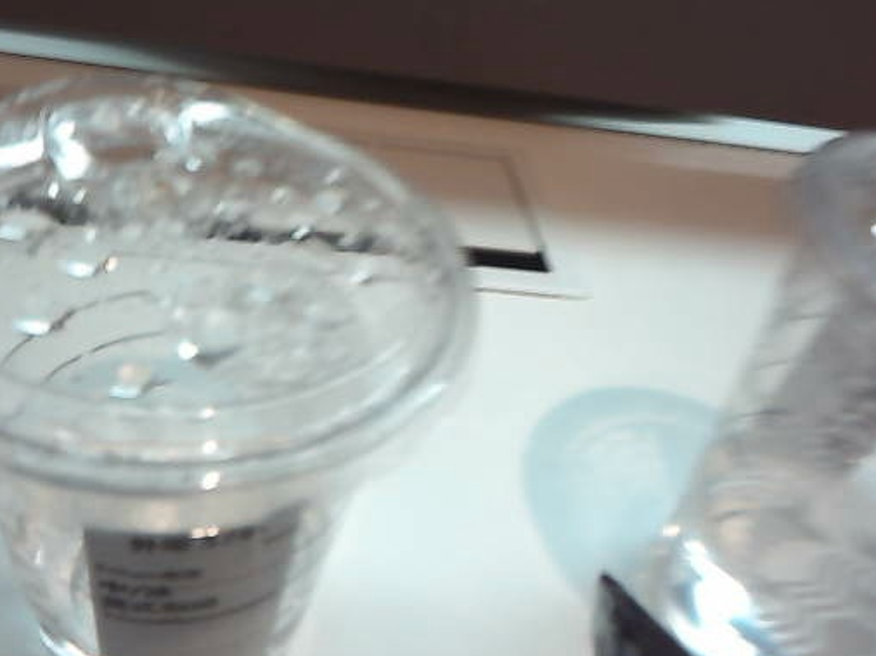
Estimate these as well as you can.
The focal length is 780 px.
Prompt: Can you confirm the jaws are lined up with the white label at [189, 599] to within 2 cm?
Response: no

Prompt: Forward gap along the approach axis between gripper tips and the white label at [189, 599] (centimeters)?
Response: 2.4 cm

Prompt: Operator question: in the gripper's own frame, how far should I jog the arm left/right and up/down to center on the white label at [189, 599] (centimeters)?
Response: 1.9 cm left, then 2.8 cm down

